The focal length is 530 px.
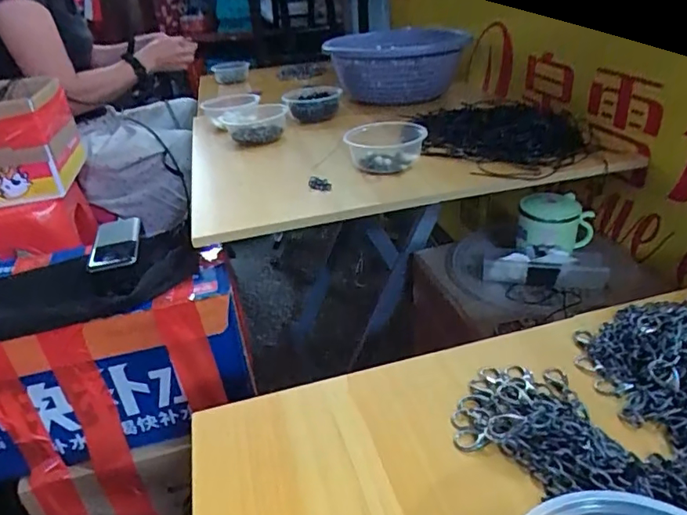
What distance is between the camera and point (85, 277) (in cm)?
60.4

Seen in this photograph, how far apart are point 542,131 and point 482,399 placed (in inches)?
18.33

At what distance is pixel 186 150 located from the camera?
118.1 cm

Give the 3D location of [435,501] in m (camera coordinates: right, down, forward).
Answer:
(0.052, 0.136, 0.294)

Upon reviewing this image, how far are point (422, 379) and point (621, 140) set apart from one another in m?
0.525

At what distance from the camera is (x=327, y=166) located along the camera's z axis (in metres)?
0.733

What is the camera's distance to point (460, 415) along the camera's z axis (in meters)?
0.339

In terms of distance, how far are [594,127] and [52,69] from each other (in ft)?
3.371

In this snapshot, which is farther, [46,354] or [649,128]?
[649,128]

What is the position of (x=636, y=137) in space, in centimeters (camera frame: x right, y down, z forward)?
(39.4, -16.2, 70.7)

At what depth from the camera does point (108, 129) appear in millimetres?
1220

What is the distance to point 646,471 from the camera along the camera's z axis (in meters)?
0.277

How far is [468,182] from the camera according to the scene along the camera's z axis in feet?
2.079

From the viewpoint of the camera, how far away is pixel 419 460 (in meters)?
0.319

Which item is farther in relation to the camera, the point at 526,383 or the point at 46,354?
the point at 46,354

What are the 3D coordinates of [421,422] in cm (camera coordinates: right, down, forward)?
(5.1, 10.8, 34.4)

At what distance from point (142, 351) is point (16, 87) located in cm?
70.7

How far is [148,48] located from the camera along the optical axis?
136.6 cm

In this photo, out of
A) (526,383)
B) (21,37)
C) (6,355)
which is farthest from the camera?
(21,37)

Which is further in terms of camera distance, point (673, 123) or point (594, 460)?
point (673, 123)

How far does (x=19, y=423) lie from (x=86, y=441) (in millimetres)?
76

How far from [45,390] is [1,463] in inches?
4.44

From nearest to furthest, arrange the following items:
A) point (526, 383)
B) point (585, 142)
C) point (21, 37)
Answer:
point (526, 383)
point (585, 142)
point (21, 37)
